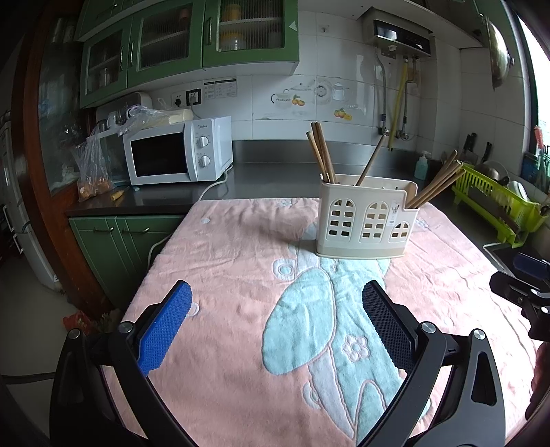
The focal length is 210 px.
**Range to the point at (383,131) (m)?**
0.999 m.

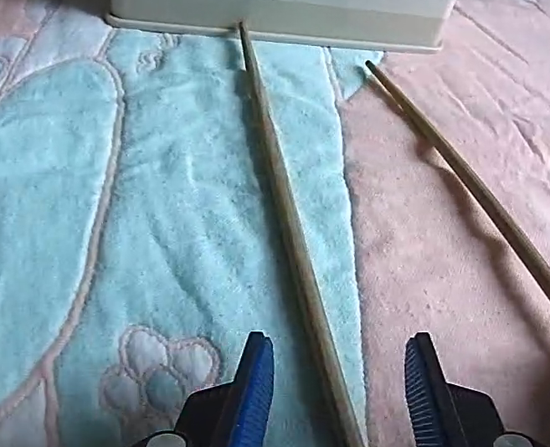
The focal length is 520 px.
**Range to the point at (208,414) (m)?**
0.093 m.

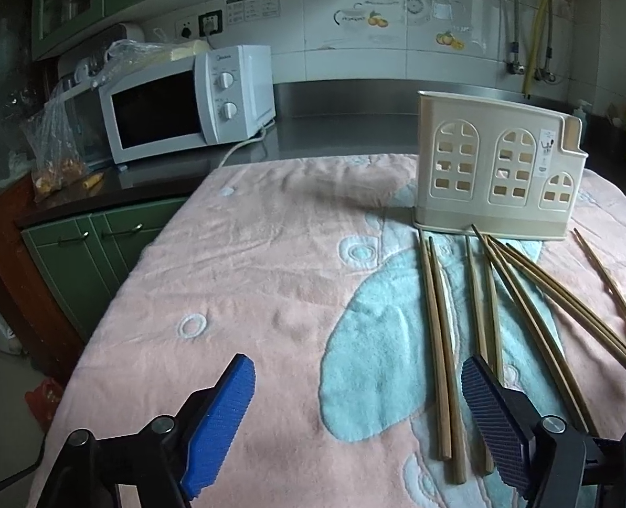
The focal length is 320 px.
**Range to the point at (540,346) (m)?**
0.187 m.

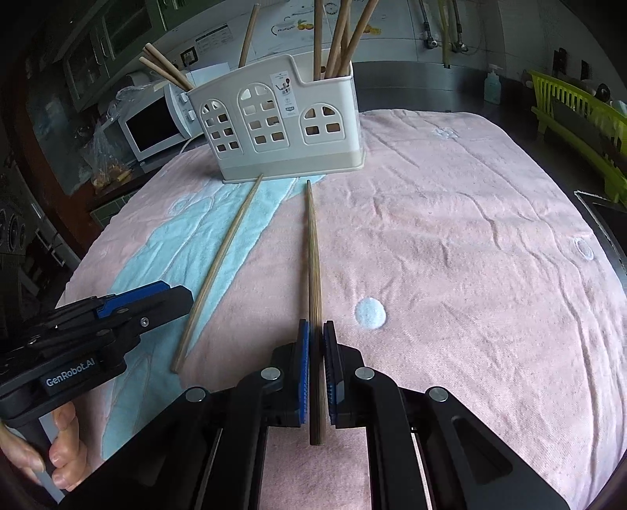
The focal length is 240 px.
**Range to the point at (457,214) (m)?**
0.174 m.

